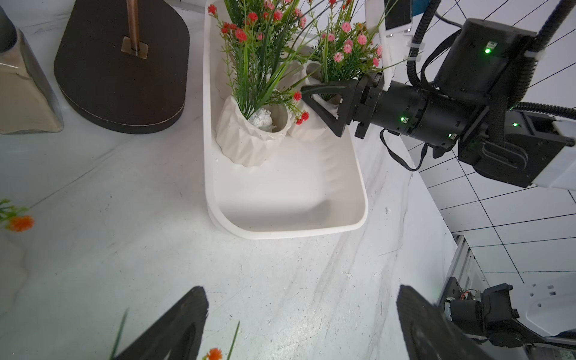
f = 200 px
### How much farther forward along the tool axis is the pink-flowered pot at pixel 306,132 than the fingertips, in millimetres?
295 mm.

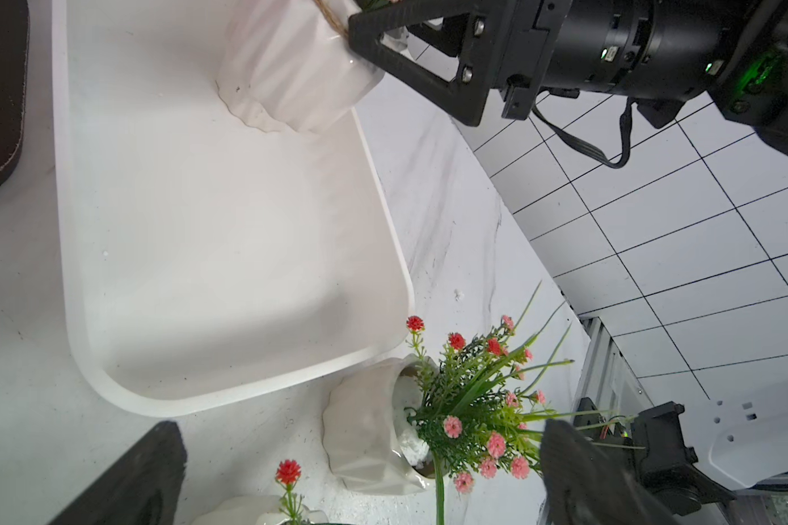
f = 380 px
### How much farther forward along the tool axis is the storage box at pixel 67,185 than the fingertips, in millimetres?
132 mm.

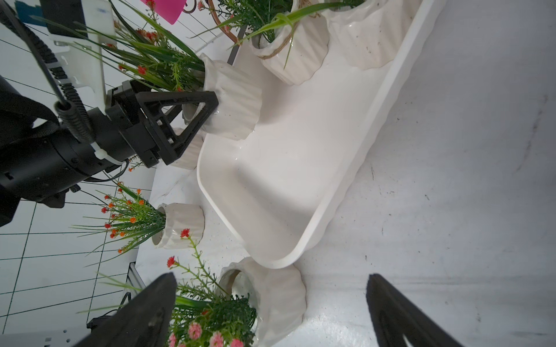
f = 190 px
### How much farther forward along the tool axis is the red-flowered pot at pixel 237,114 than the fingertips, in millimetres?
193 mm.

